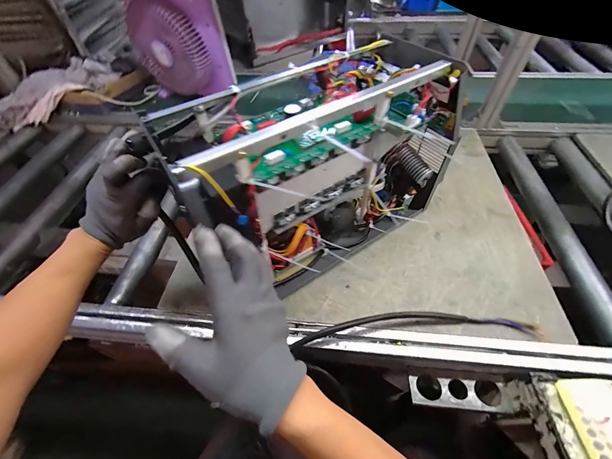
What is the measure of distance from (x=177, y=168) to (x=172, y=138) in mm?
129

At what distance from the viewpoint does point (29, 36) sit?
1.019 metres

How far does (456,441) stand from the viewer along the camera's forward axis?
57.9 cm

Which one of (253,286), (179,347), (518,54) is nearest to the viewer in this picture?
(179,347)

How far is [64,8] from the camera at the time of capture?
105.1cm

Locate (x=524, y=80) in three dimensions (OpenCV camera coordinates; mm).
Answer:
(792, -541, 1030)

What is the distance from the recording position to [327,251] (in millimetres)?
549

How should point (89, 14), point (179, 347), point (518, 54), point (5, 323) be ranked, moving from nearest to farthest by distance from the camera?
point (179, 347) < point (5, 323) < point (518, 54) < point (89, 14)

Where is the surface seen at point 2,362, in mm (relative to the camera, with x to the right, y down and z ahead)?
(-301, 132, 282)

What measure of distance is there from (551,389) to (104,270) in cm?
104.7

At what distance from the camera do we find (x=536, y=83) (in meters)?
1.015

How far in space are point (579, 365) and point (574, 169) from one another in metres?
0.604

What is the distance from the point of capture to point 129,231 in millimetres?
395

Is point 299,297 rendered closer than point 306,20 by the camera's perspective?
Yes

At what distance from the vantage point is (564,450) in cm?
35.1

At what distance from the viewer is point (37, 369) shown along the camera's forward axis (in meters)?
0.306

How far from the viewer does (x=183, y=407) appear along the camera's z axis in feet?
3.640

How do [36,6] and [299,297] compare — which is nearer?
[299,297]

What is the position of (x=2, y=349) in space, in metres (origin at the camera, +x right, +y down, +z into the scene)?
(-0.306, 0.121, 0.286)

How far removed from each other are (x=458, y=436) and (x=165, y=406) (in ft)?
3.344

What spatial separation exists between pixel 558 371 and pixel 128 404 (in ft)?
4.123

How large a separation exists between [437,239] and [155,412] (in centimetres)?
117.5

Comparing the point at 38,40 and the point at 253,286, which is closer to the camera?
the point at 253,286
